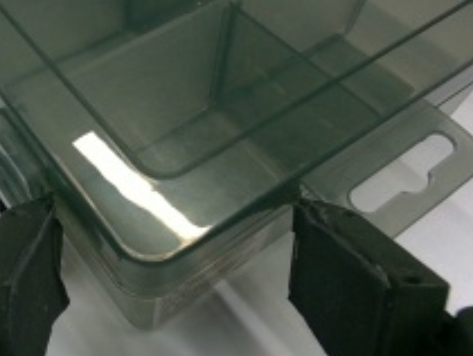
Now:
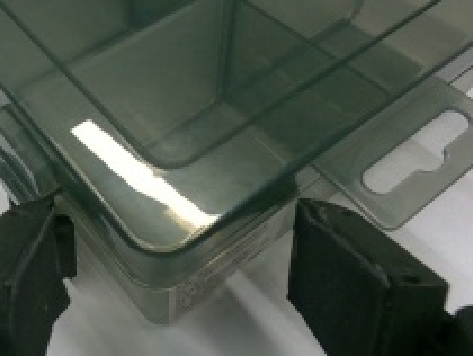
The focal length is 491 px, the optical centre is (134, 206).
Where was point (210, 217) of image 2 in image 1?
[200, 229]
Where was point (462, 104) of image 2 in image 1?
[449, 128]
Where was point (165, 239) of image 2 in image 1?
[154, 249]
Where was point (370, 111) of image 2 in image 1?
[361, 131]
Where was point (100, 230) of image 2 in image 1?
[89, 237]
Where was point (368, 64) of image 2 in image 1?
[361, 84]
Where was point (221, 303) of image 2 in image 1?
[206, 309]
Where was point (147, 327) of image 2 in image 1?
[131, 332]
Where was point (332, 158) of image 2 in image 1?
[322, 176]
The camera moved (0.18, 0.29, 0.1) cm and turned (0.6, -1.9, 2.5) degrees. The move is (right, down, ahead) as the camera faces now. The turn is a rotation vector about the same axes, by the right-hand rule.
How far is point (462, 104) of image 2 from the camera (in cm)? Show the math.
Match in image 1: (449, 128)
Lens distortion: small
Corrected for the turn = (449, 128) rotated by (-0.6, 1.9, -2.5) degrees = (468, 117)
Parallax in y = 117 - 104 = 13 px
Pixels from centre = 117 - 206 = -89 px
Depth = (focal length * move down - pixels from centre * move ahead) / parallax = (491 * 0.29 - (-89) * 0.1) / 13 = (142.39 - (-8.9)) / 13 = 151.29 / 13 = 11.6 cm
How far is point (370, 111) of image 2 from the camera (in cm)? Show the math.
Match in image 1: (361, 131)
Lens distortion: small
Corrected for the turn = (361, 131) rotated by (-0.6, 1.9, -2.5) degrees = (377, 125)
Parallax in y = 125 - 111 = 14 px
Pixels from centre = 125 - 206 = -81 px
Depth = (focal length * move down - pixels from centre * move ahead) / parallax = (491 * 0.29 - (-81) * 0.1) / 14 = (142.39 - (-8.1)) / 14 = 150.49 / 14 = 10.7 cm
